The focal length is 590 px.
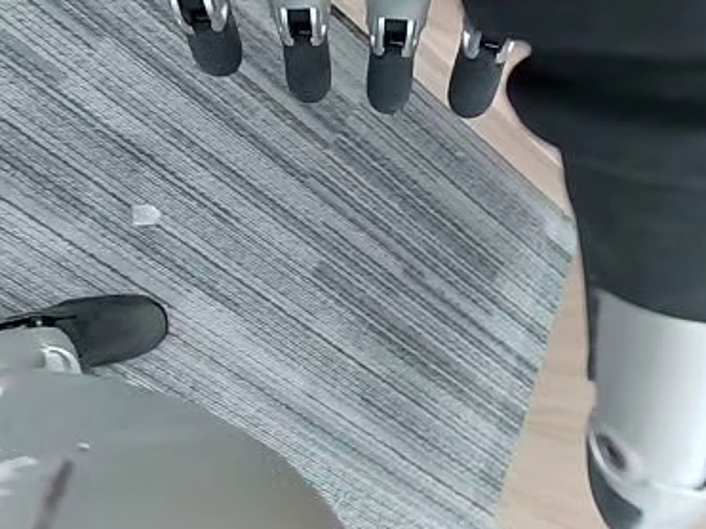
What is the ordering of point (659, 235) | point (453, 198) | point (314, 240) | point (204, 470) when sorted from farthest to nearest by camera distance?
point (453, 198) → point (314, 240) → point (204, 470) → point (659, 235)

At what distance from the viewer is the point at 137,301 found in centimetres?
58.4

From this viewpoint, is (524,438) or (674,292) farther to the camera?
(524,438)

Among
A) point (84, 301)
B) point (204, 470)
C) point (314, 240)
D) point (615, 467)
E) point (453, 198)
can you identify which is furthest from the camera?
point (453, 198)

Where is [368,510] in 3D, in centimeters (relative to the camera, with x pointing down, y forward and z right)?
(27.8, 68.5, 1.7)

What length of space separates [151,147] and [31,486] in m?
0.529

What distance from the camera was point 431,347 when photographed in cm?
73.1

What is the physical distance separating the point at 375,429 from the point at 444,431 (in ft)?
0.303

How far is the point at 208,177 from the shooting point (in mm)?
631

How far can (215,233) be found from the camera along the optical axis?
63.2 cm

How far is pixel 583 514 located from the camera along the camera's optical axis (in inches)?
23.89

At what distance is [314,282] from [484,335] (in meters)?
0.239

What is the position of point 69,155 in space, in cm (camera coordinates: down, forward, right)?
(-10.7, 57.7, -27.5)

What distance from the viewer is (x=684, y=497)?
0.275ft

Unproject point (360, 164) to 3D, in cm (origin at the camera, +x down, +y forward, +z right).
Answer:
(-12.0, 70.8, 1.0)

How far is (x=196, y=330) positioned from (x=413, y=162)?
0.330 metres

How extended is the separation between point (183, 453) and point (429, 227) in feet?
2.050

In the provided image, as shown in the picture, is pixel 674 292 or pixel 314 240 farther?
pixel 314 240

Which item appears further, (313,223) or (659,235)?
(313,223)

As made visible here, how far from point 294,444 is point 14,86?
17.87 inches

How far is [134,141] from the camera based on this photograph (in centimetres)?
60.2

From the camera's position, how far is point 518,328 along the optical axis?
2.584ft

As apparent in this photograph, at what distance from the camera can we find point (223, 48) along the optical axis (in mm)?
168
